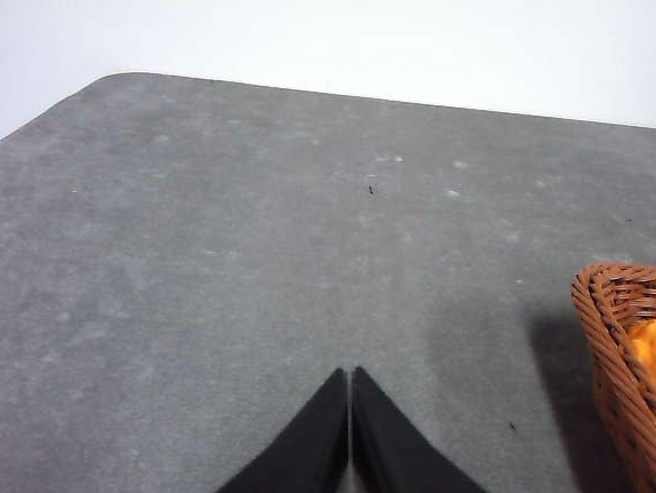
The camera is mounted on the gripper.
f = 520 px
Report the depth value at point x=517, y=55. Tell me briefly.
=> The depth of point x=517, y=55 is 68.3 cm.
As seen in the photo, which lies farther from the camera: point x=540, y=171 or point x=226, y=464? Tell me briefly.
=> Seen from the camera, of point x=540, y=171 and point x=226, y=464 the further one is point x=540, y=171.
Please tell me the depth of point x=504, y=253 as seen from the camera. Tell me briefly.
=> Relative to the camera, point x=504, y=253 sits at a depth of 40.5 cm.
